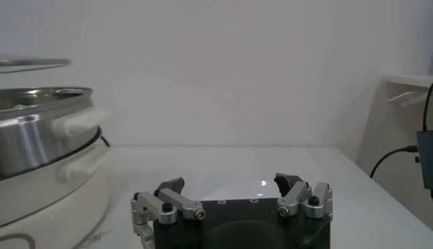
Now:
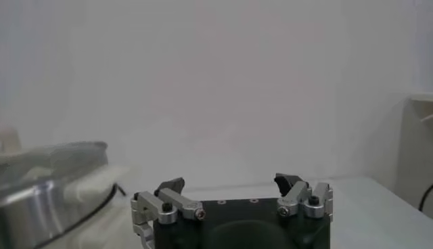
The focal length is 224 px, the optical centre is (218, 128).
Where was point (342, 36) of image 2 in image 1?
[334, 8]
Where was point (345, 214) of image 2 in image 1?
[309, 175]
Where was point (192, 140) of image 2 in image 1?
[176, 98]
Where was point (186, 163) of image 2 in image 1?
[169, 120]
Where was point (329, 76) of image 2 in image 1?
[315, 49]
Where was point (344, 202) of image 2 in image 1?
[310, 166]
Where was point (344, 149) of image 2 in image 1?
[318, 120]
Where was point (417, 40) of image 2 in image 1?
[401, 22]
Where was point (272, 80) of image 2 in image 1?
[261, 46]
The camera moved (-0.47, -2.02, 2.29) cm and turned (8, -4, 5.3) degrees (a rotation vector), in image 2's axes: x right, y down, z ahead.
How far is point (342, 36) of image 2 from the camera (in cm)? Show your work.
Same point in image 1: (334, 8)
Lens distortion: small
With the camera's turn undone = (334, 8) rotated by (-8, 4, -5.3) degrees = (336, 32)
Parallax in x = 336 - 342 = -6 px, too small to triangulate
Estimated depth ~ 55.9 cm
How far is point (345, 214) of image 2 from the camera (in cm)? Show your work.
Same point in image 1: (309, 175)
Lens distortion: small
With the camera's turn undone = (309, 175) rotated by (-8, 4, -5.3) degrees = (338, 201)
Parallax in y = 201 - 214 = -13 px
Pixels from centre = 201 - 128 = 73 px
Depth = (focal length * move down - pixels from centre * move ahead) / parallax = (224 * (-2.02) - 73 * 2.29) / (-13) = (-452.48 - 167.17) / (-13) = -619.65 / (-13) = 47.7 cm
